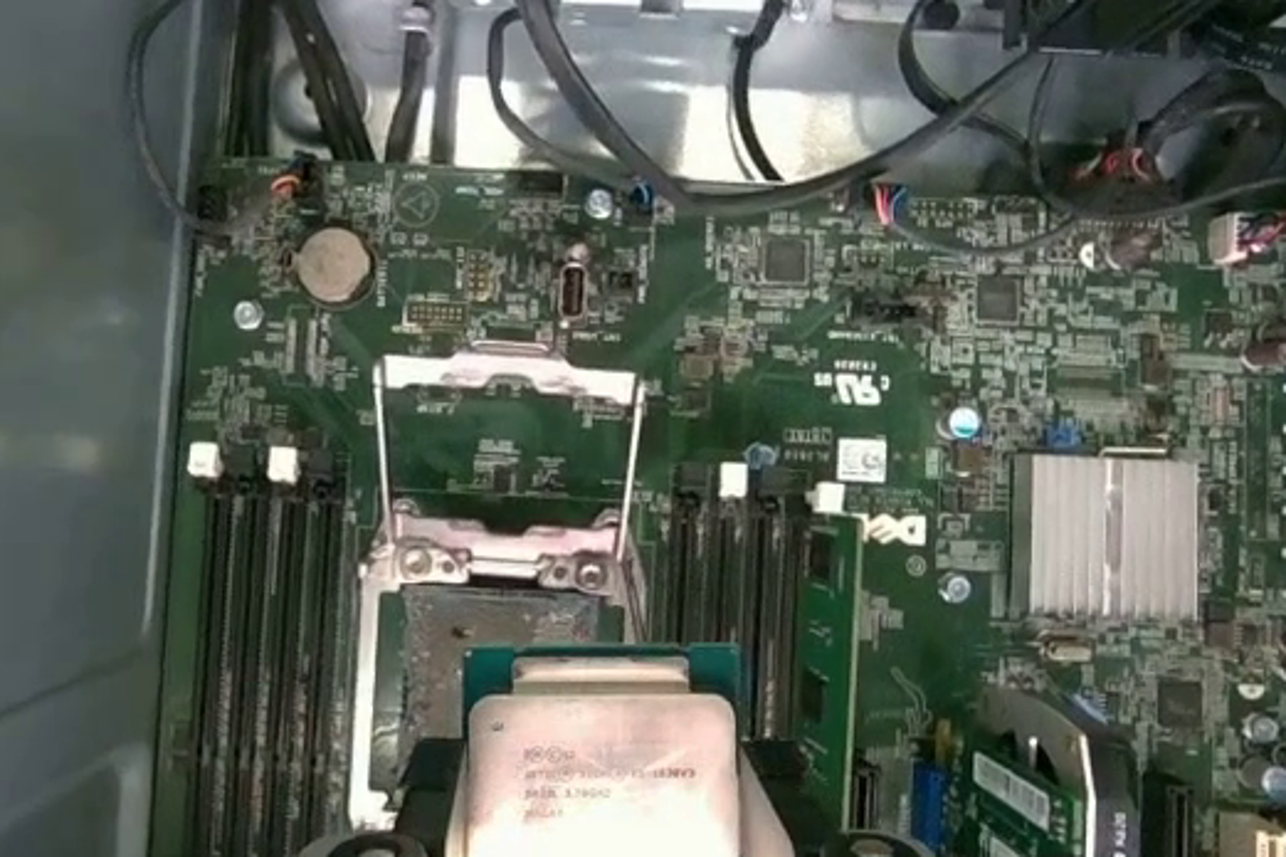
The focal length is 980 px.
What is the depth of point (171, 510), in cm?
26.3
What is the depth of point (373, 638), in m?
0.26
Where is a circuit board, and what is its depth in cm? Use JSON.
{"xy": [862, 374], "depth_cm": 26.5}
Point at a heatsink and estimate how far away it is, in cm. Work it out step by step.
Position in the image: (1104, 522)
Edges: (1015, 534), (1198, 540)
Size in pixels = √((1198 - 1015)² + (540 - 534)²) = 183 px
True size ≈ 4.7 cm
Depth = focal length × true size / size in pixels = 980 × 4.7 / 183 = 25.2 cm
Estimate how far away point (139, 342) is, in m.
0.24
